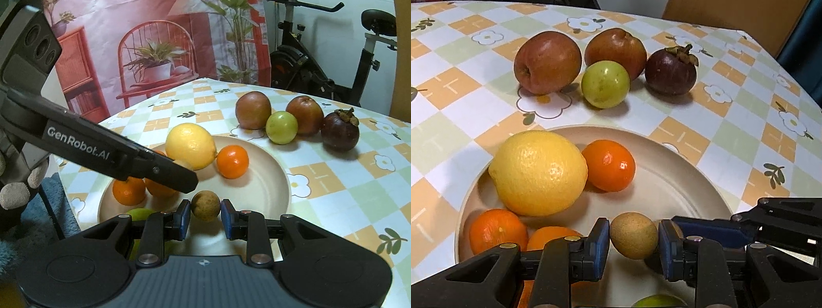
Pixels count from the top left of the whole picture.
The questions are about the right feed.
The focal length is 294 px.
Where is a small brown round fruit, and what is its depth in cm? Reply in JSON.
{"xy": [634, 235], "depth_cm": 13.6}
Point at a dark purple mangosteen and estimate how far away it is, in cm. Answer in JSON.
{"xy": [671, 72], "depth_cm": 29.8}
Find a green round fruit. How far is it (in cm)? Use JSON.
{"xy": [605, 84], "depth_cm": 26.0}
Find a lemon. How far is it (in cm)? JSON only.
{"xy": [538, 173], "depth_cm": 16.1}
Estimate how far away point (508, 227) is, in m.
0.146
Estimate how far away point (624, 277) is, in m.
0.177
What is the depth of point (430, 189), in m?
0.175
